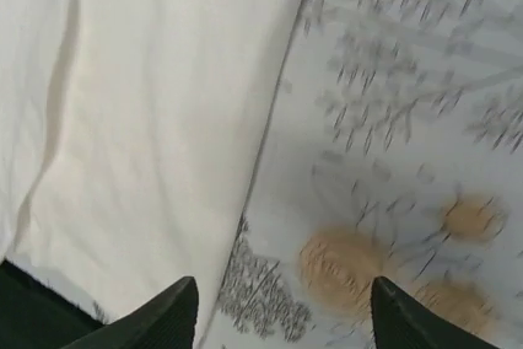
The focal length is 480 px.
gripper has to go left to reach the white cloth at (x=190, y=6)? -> Yes.
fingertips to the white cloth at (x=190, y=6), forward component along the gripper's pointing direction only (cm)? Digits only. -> 9.8
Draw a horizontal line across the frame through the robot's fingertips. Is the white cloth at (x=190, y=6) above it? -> Yes.
